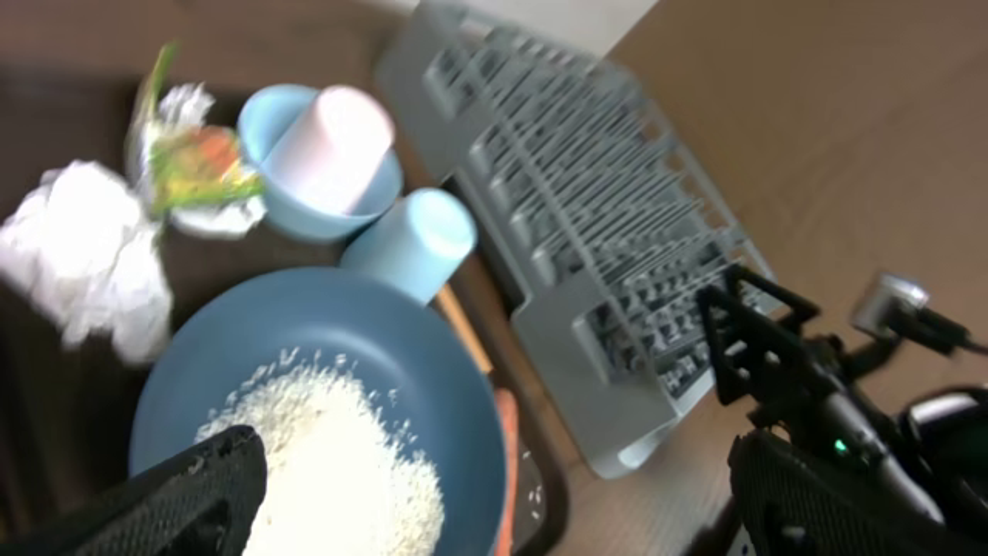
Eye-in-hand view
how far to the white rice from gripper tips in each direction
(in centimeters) left: 8.1 centimetres; down: 16.7 centimetres; forward: 13.2 centimetres
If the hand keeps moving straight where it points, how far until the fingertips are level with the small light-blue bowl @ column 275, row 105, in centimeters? 30.3 centimetres
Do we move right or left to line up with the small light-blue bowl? left
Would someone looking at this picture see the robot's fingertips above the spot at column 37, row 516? yes
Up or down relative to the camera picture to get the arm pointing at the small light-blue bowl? up
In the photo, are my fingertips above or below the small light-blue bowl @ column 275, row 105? below
